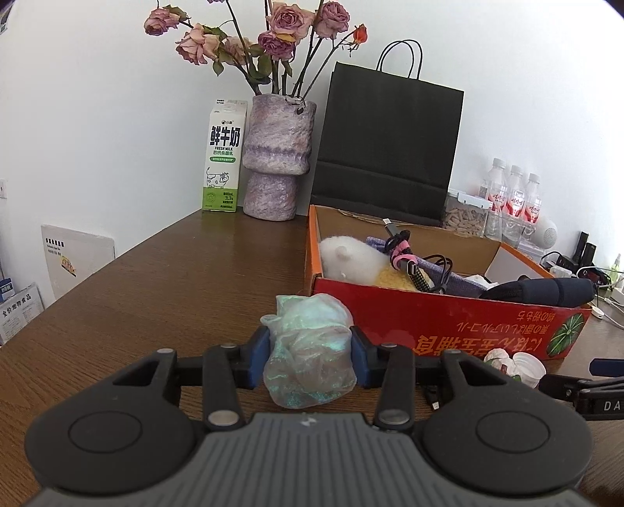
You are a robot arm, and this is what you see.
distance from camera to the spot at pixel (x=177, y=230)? approximately 0.443 meters
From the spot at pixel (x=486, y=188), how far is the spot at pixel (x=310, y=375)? approximately 0.630 meters
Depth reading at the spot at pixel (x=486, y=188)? approximately 0.563 meters
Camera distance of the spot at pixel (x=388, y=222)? approximately 0.269 meters
